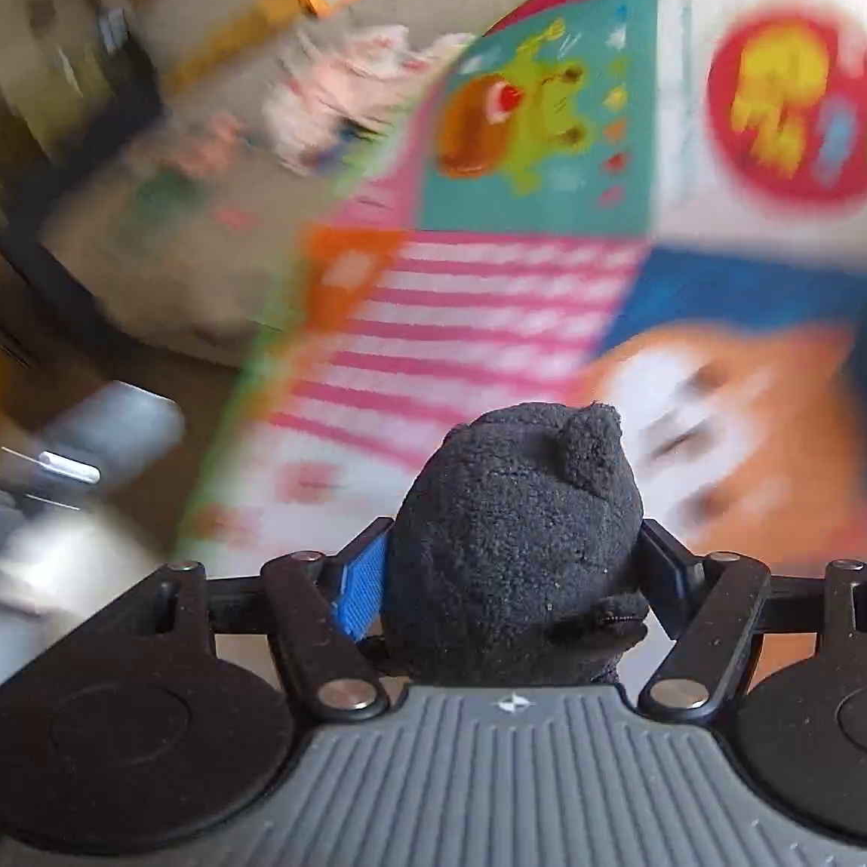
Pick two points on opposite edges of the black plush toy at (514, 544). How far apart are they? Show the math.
Physical span ≈ 5.4 cm
Endpoints: (387, 546), (638, 543)
Span in the image = √((638 - 387)² + (546 - 543)²) = 251 px
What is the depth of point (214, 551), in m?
0.299
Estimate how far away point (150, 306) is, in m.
1.266
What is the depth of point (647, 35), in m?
0.308
